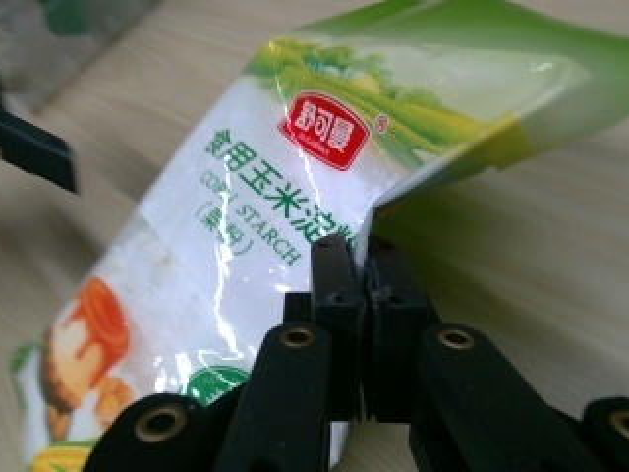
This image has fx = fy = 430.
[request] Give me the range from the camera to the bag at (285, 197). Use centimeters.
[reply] 12.6 cm.
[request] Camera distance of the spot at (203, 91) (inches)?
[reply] 10.8 in.
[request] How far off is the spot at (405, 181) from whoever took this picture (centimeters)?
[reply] 9.3 cm.
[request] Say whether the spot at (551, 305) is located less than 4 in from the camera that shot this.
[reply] No.
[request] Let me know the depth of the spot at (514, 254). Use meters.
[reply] 0.151 m.
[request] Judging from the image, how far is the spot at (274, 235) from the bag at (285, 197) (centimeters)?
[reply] 1.2 cm.
